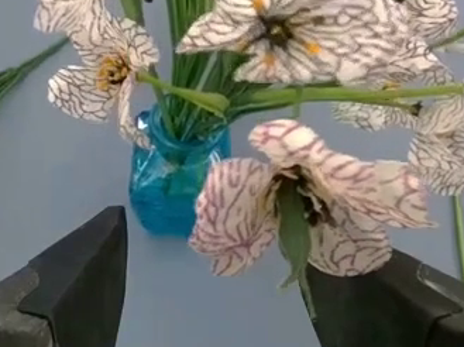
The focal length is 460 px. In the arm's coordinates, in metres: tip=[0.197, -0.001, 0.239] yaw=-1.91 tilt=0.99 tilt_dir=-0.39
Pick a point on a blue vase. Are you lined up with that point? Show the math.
Blue vase: at (171, 167)
Spot straight below the gripper: (210, 229)
Offset right in the picture ~ 0.002 m
Offset up in the picture ~ 0.114 m
Picture right, in the arm's axes = (cos(yaw), sin(yaw)) = (cos(-1.91), sin(-1.91)) = (-0.333, -0.943)
Picture up, in the arm's axes = (-sin(yaw), cos(yaw)) = (0.943, -0.333)
Move = offset right * picture right + offset up * picture up = 0.002 * (-0.333, -0.943) + 0.114 * (0.943, -0.333) = (0.107, -0.040) m
New position = tip + move = (0.197, -0.001) + (0.107, -0.040) = (0.304, -0.041) m
Distance to move = sqrt(0.107**2 + (-0.040)**2) = 0.114 m
Lined up (within 0.02 m)? 0.114 >= 0.02, so no
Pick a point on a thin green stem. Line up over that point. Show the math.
Thin green stem: at (460, 217)
Spot straight below the gripper: (210, 229)
Offset right in the picture ~ 0.256 m
Offset up in the picture ~ 0.136 m
Picture right, in the arm's axes = (cos(yaw), sin(yaw)) = (cos(-1.91), sin(-1.91)) = (-0.333, -0.943)
Picture up, in the arm's axes = (-sin(yaw), cos(yaw)) = (0.943, -0.333)
Move = offset right * picture right + offset up * picture up = 0.256 * (-0.333, -0.943) + 0.136 * (0.943, -0.333) = (0.043, -0.287) m
New position = tip + move = (0.197, -0.001) + (0.043, -0.287) = (0.240, -0.288) m
Distance to move = sqrt(0.043**2 + (-0.287)**2) = 0.290 m
Lined up already (within 0.02 m)? 0.290 >= 0.02, so no
